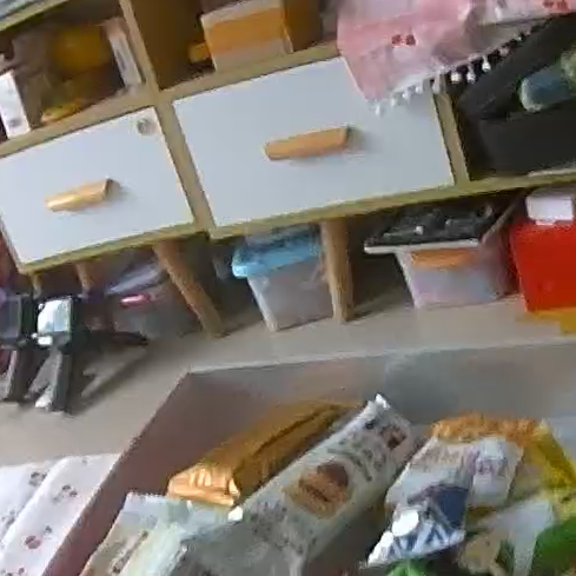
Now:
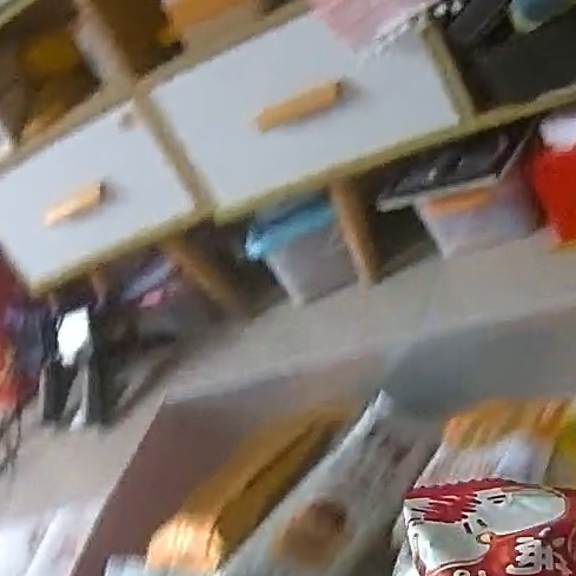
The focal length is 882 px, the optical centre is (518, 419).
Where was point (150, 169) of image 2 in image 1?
[157, 175]
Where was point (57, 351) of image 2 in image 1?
[34, 332]
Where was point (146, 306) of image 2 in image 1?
[126, 306]
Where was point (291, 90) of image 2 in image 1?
[304, 127]
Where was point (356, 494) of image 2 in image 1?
[358, 464]
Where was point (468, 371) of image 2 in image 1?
[456, 387]
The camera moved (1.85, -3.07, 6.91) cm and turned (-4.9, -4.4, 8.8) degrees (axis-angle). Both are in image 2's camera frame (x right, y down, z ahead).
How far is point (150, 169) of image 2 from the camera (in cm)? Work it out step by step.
Same point in image 1: (157, 175)
Lens distortion: too large to triangulate
Depth by eye ~ 108.8 cm
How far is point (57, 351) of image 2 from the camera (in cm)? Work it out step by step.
Same point in image 1: (34, 332)
Lens distortion: too large to triangulate
Depth by eye ~ 127.7 cm
